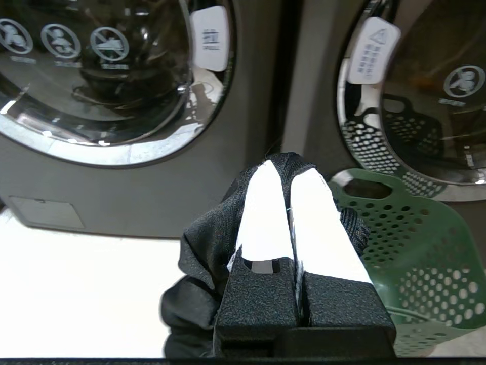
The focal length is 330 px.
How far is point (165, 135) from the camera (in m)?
0.634
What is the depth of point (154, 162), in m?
0.683
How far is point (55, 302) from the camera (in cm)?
78.8
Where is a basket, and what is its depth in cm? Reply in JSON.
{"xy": [417, 254], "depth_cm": 75.7}
